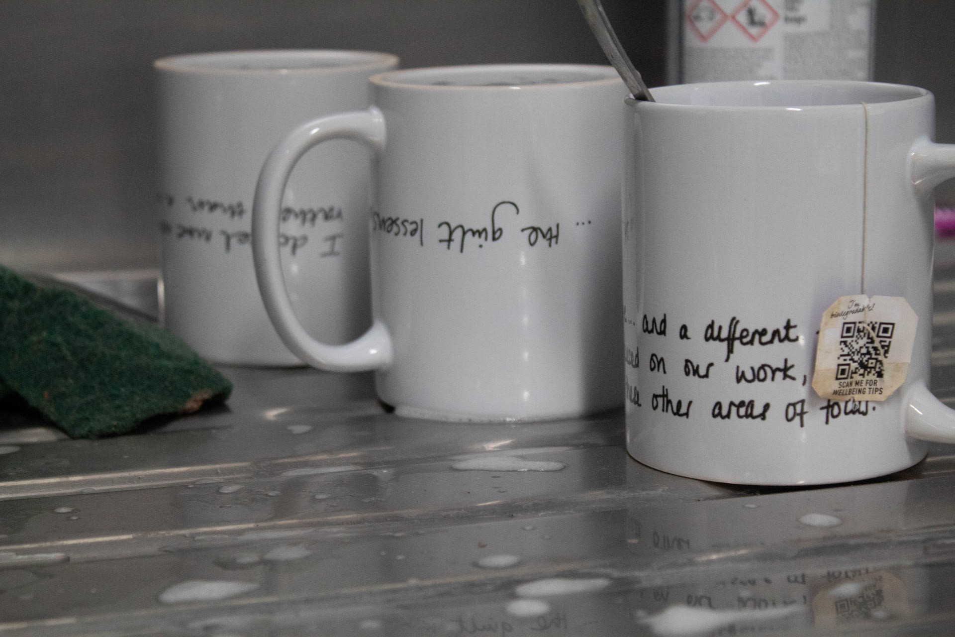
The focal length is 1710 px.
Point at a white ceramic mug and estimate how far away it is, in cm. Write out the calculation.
Position in the image: (477, 240)
Opposite edges: (477, 417), (479, 68)
Span in pixels = √((479 − 477)² + (417 − 68)²) = 349 px
Real span ≈ 10.1 cm
Distance = focal length × real span ÷ span in pixels = 1710 × 10.1 ÷ 349 = 49.5 cm
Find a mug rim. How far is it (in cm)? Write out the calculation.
Position in the image: (804, 85)
Opposite edges: (626, 99), (927, 91)
Span in pixels = √((927 − 626)² + (99 − 91)²) = 301 px
Real span ≈ 8.0 cm
Distance = focal length × real span ÷ span in pixels = 1710 × 8.0 ÷ 301 = 45.4 cm
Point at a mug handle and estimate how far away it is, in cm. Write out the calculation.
Position in the image: (269, 244)
Opposite edges: (306, 123), (315, 366)
Span in pixels = √((315 − 306)² + (366 − 123)²) = 243 px
Real span ≈ 7.0 cm
Distance = focal length × real span ÷ span in pixels = 1710 × 7.0 ÷ 243 = 49.3 cm
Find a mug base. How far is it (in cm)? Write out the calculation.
Position in the image: (791, 477)
Opposite edges: (630, 458), (925, 455)
Span in pixels = √((925 − 630)² + (458 − 455)²) = 295 px
Real span ≈ 7.6 cm
Distance = focal length × real span ÷ span in pixels = 1710 × 7.6 ÷ 295 = 44.1 cm
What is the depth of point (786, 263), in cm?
43.0
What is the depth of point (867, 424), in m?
0.441
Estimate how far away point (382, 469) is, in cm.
47.1
